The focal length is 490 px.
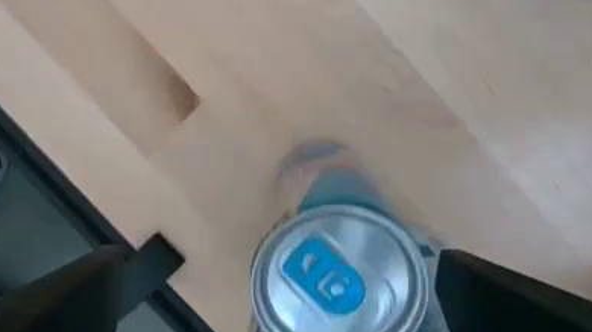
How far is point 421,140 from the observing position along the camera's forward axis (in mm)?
271

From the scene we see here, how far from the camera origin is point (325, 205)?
145 mm

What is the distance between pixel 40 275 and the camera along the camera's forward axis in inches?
46.21

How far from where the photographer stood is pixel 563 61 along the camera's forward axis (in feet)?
0.865

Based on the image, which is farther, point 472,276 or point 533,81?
point 533,81

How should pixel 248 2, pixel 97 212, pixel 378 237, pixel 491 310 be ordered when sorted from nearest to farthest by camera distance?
1. pixel 491 310
2. pixel 378 237
3. pixel 248 2
4. pixel 97 212

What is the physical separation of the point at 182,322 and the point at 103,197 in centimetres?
9.0

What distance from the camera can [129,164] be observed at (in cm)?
27.6

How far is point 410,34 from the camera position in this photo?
0.858ft

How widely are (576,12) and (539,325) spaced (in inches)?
8.95

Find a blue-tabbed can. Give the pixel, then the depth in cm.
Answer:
[333,281], 14.5 cm

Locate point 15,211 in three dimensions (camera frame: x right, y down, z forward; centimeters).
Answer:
(-69.9, 11.3, 114.9)

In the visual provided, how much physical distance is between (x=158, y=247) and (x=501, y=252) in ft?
0.627

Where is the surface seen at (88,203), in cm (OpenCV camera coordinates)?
(-12.4, 2.3, 28.0)

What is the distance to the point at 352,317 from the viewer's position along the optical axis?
0.146 m

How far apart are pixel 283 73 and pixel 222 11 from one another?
4.6 cm

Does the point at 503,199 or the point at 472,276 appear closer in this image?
the point at 472,276

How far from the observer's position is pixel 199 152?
274mm
